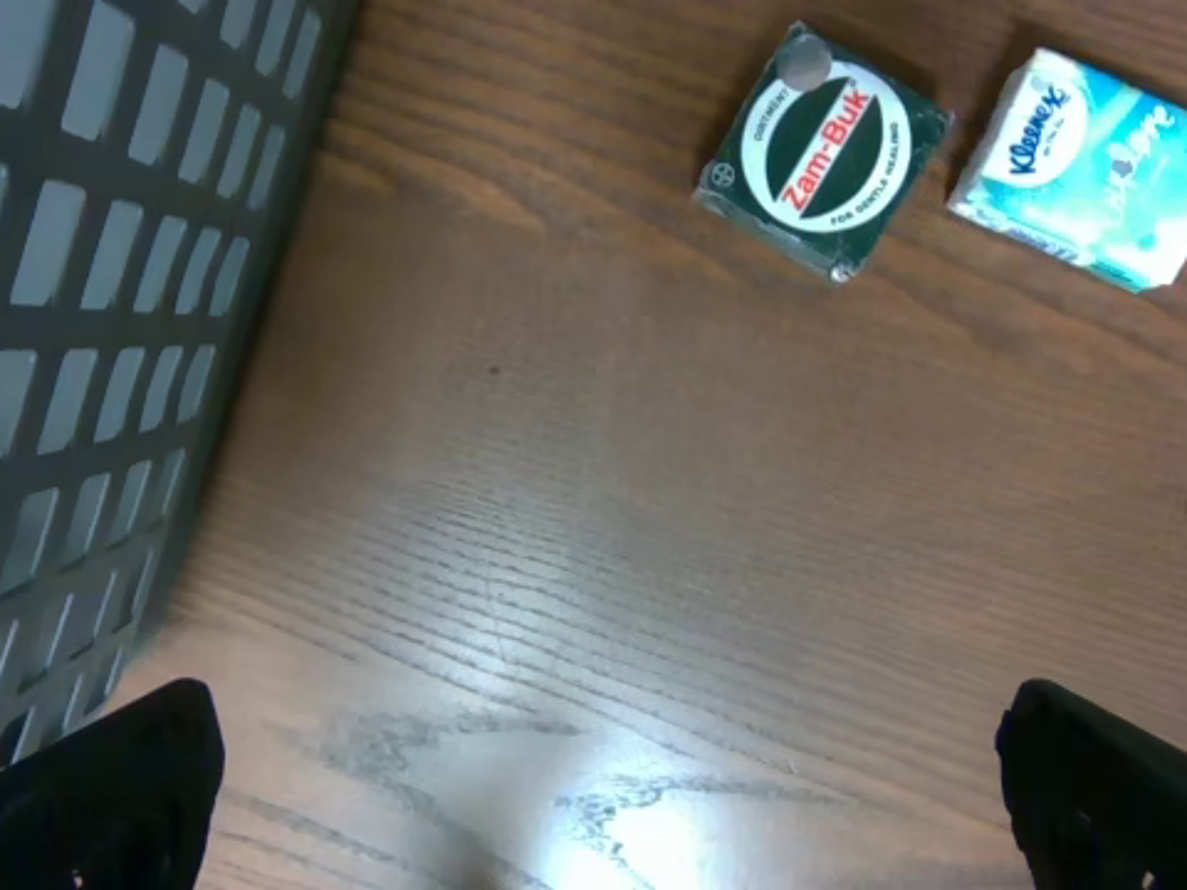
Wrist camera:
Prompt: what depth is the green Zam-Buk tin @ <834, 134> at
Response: approximately 263 millimeters

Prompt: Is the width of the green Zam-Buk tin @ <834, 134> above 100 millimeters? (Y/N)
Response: N

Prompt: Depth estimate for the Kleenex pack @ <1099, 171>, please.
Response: approximately 258 millimeters

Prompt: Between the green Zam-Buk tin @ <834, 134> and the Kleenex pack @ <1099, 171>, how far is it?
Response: approximately 86 millimeters

